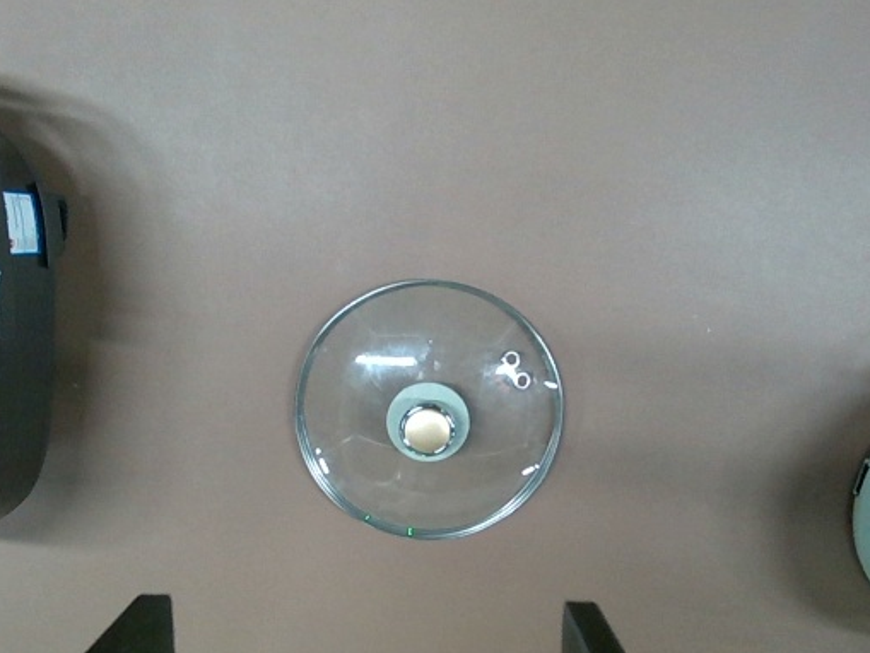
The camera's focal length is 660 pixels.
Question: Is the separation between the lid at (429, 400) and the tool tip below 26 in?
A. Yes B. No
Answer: A

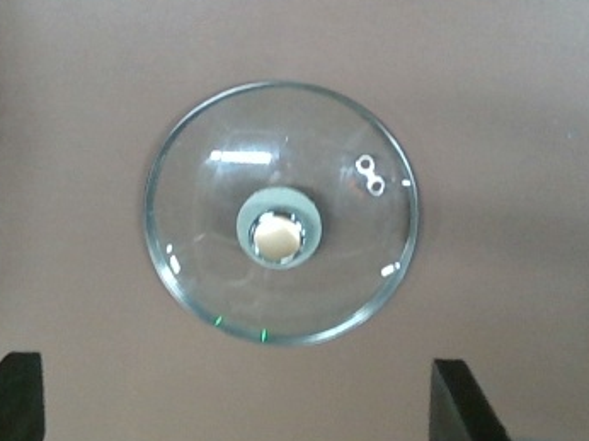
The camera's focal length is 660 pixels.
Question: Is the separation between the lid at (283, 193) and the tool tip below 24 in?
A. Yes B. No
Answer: A

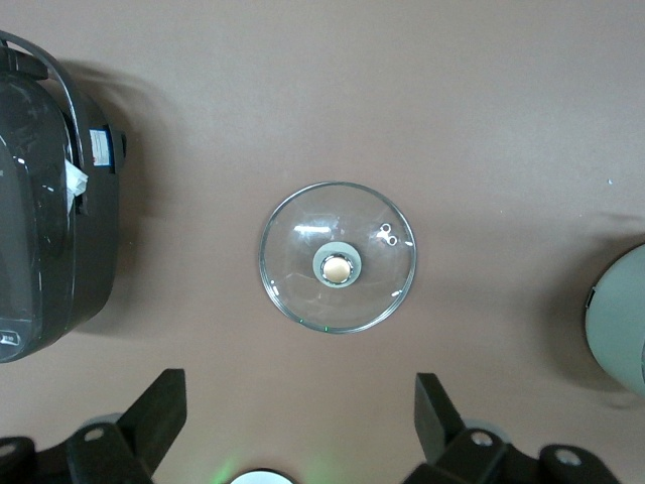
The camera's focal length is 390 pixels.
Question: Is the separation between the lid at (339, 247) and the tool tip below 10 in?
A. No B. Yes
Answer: A

